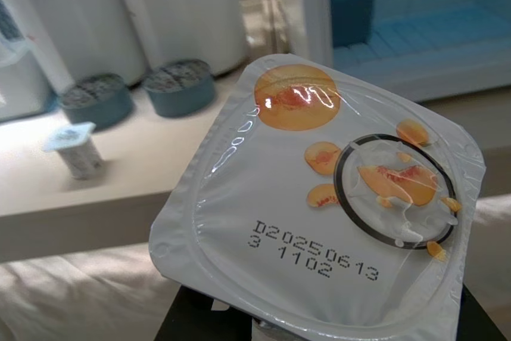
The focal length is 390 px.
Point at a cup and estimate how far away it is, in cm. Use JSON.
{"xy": [75, 153], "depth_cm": 54.7}
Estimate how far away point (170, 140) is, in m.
0.619
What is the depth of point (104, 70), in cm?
72.9
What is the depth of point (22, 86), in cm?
73.2
